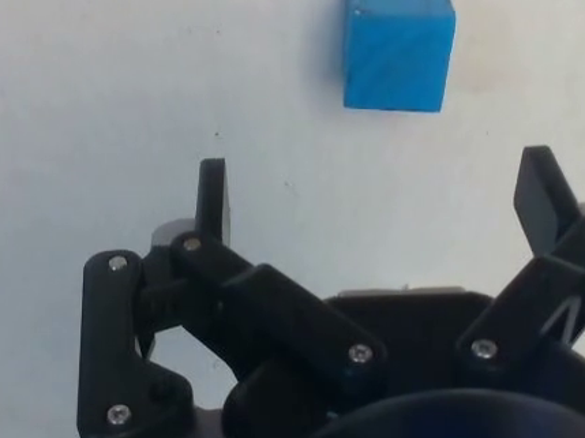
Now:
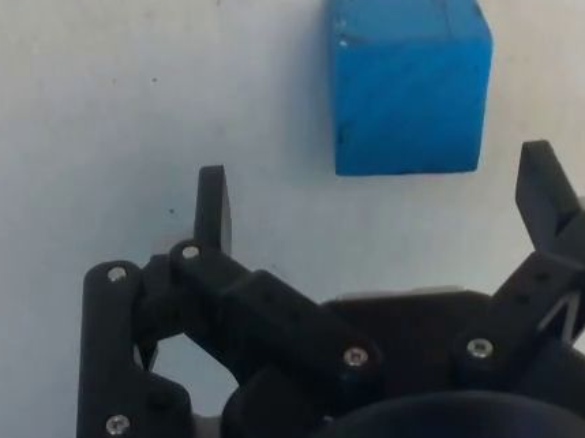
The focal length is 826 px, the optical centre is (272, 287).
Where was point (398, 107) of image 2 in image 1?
[390, 60]
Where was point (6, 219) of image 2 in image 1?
[91, 128]
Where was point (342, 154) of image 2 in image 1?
[349, 92]
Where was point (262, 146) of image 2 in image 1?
[289, 89]
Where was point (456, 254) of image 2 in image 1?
[423, 185]
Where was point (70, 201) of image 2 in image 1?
[141, 119]
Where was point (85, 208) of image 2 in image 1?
[152, 125]
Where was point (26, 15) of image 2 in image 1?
out of view
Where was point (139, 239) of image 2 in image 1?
[189, 153]
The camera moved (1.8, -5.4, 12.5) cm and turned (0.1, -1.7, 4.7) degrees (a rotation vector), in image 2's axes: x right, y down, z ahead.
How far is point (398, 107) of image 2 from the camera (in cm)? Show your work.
Same point in image 1: (390, 60)
Lens distortion: small
Corrected for the turn = (390, 60) rotated by (-0.1, 1.7, -4.7) degrees = (396, 51)
Shift in y = 51 - 107 = -56 px
Pixels from centre = 51 - 287 = -236 px
Depth = (focal length * move down - pixels from centre * move ahead) / shift = (826 * (-5.4) - (-236) * 12.5) / (-56) = (-4460.4 - (-2950)) / (-56) = -1510.4 / (-56) = 27.0 cm
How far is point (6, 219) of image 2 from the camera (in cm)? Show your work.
Same point in image 1: (91, 128)
Lens distortion: small
Corrected for the turn = (91, 128) rotated by (-0.1, 1.7, -4.7) degrees = (104, 145)
Shift in x = 104 - 6 = 98 px
Pixels from centre = 104 - 272 = -168 px
Depth = (focal length * move right - pixels from centre * move ahead) / shift = (826 * 1.8 - (-168) * 12.5) / 98 = (1486.8 - (-2100)) / 98 = 3586.8 / 98 = 36.6 cm
